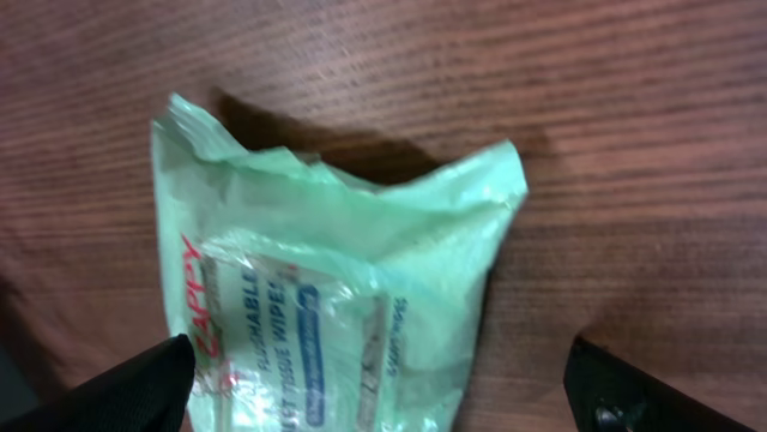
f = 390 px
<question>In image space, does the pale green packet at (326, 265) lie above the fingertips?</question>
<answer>Yes.</answer>
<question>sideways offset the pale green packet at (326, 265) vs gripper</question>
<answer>Probably 1.1 cm left.</answer>
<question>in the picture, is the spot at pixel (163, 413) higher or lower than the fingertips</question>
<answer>The spot at pixel (163, 413) is lower in the picture.</answer>
